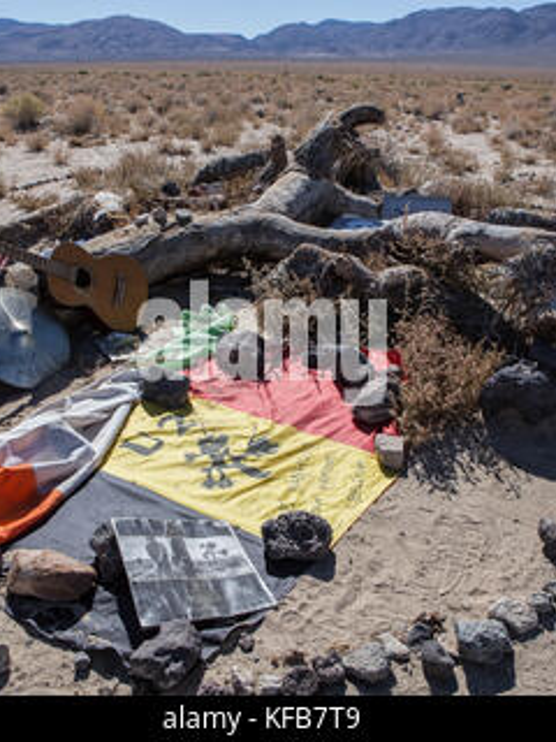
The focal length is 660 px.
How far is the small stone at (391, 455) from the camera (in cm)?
410.5
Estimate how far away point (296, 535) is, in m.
3.418
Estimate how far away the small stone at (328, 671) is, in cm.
270.7
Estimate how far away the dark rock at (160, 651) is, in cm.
264.1
